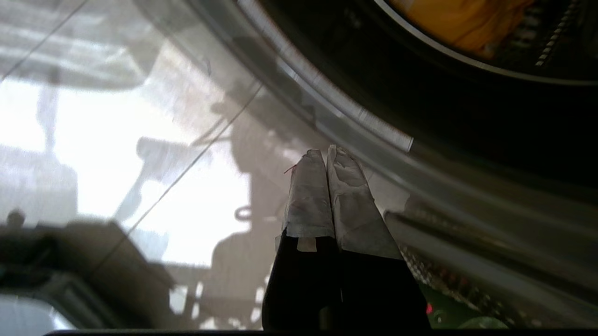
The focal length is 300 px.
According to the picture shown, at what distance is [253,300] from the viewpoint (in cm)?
67.7

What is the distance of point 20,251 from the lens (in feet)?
1.849

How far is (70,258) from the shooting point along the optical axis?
584 millimetres

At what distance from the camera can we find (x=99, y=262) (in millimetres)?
597
